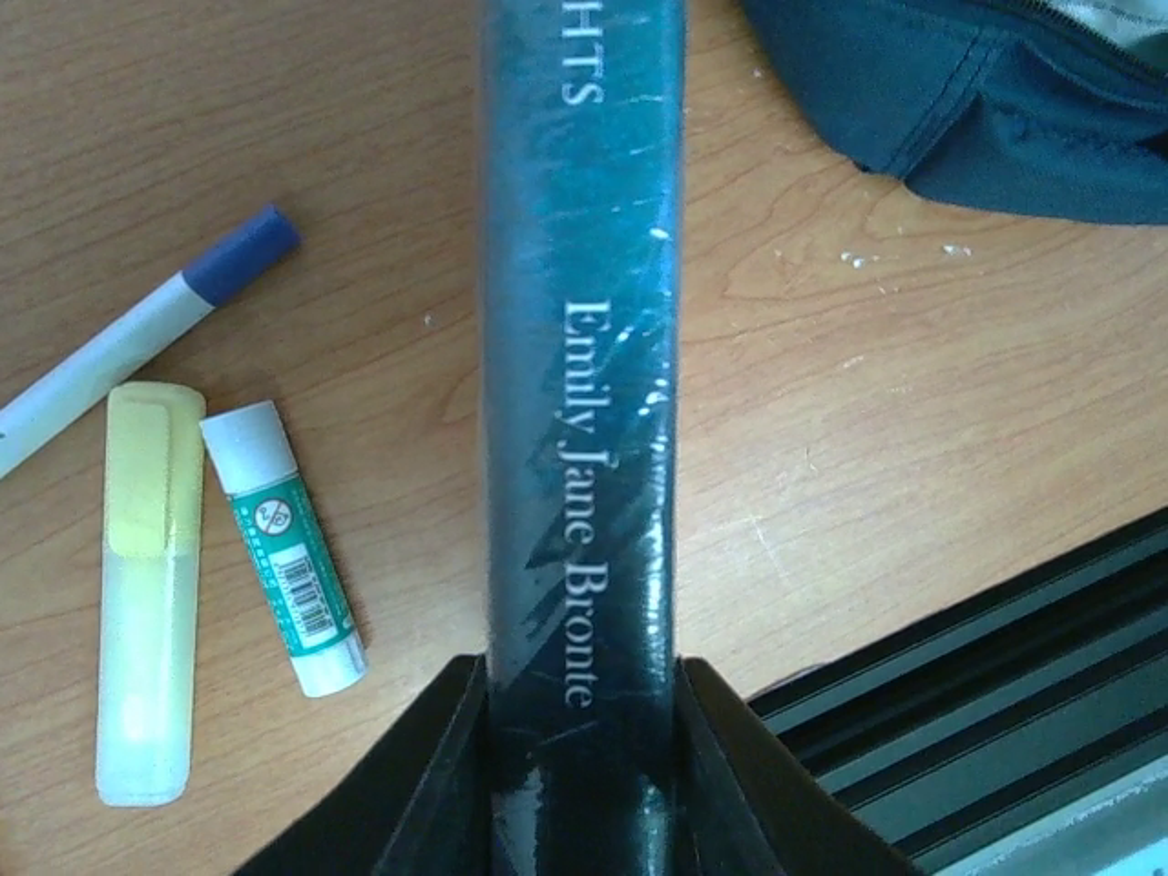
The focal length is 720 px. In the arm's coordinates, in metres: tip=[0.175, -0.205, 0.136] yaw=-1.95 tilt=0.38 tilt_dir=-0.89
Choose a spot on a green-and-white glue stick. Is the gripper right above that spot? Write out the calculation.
Green-and-white glue stick: pixel (283, 550)
Spot straight below the gripper: (582, 699)
Error right in the image ≈ -0.060 m
Error up in the image ≈ -0.004 m
Image right, in the arm's axes = (cos(yaw), sin(yaw)) = (cos(-1.95), sin(-1.95)) = (-0.370, -0.929)
Image up, in the arm's axes = (-sin(yaw), cos(yaw)) = (0.929, -0.370)
Move = error right · image right + error up · image up = -0.060 · (-0.370, -0.929) + (-0.004) · (0.929, -0.370) = (0.018, 0.057) m
Target = tip + move = (0.175, -0.205) + (0.018, 0.057) = (0.193, -0.148) m
Length of the move = √(0.018² + 0.057²) = 0.060 m
Lined up (within 0.02 m)? 0.060 ≥ 0.02, so no
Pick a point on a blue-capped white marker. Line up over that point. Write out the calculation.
Blue-capped white marker: pixel (137, 329)
Spot straight below the gripper: (582, 699)
Error right in the image ≈ -0.097 m
Error up in the image ≈ 0.054 m
Image right, in the arm's axes = (cos(yaw), sin(yaw)) = (cos(-1.95), sin(-1.95)) = (-0.370, -0.929)
Image up, in the arm's axes = (-sin(yaw), cos(yaw)) = (0.929, -0.370)
Move = error right · image right + error up · image up = -0.097 · (-0.370, -0.929) + 0.054 · (0.929, -0.370) = (0.086, 0.070) m
Target = tip + move = (0.175, -0.205) + (0.086, 0.070) = (0.261, -0.135) m
Length of the move = √(0.086² + 0.070²) = 0.111 m
Lined up before the move (within 0.02 m)? 0.111 ≥ 0.02, so no
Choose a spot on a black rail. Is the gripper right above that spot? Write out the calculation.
Black rail: pixel (986, 677)
Spot straight below the gripper: (582, 699)
Error right in the image ≈ 0.171 m
Error up in the image ≈ -0.067 m (measured in the arm's xy plane; from this camera angle, the point appears above the landing spot)
Image right, in the arm's axes = (cos(yaw), sin(yaw)) = (cos(-1.95), sin(-1.95)) = (-0.370, -0.929)
Image up, in the arm's axes = (-sin(yaw), cos(yaw)) = (0.929, -0.370)
Move = error right · image right + error up · image up = 0.171 · (-0.370, -0.929) + (-0.067) · (0.929, -0.370) = (-0.126, -0.134) m
Target = tip + move = (0.175, -0.205) + (-0.126, -0.134) = (0.049, -0.339) m
Length of the move = √((-0.126)² + (-0.134)²) = 0.184 m
Lined up (within 0.02 m)? 0.184 ≥ 0.02, so no
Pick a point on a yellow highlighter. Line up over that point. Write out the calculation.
Yellow highlighter: pixel (148, 592)
Spot straight below the gripper: (582, 699)
Error right in the image ≈ -0.096 m
Error up in the image ≈ -0.016 m (measured in the arm's xy plane; from this camera angle, the point appears above the landing spot)
Image right, in the arm's axes = (cos(yaw), sin(yaw)) = (cos(-1.95), sin(-1.95)) = (-0.370, -0.929)
Image up, in the arm's axes = (-sin(yaw), cos(yaw)) = (0.929, -0.370)
Move = error right · image right + error up · image up = -0.096 · (-0.370, -0.929) + (-0.016) · (0.929, -0.370) = (0.021, 0.095) m
Target = tip + move = (0.175, -0.205) + (0.021, 0.095) = (0.196, -0.110) m
Length of the move = √(0.021² + 0.095²) = 0.097 m
Lined up before the move (within 0.02 m)? 0.097 ≥ 0.02, so no
